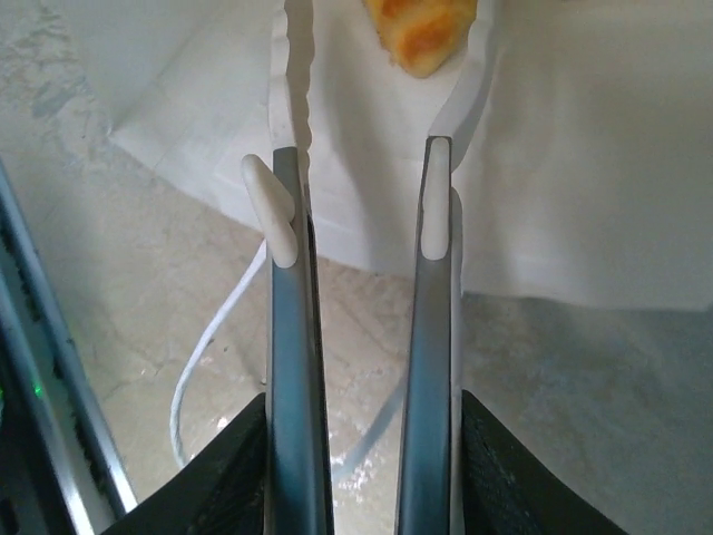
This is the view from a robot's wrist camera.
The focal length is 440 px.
how much distance between gripper fingers and the metal rail at pixel (45,424)
19 cm
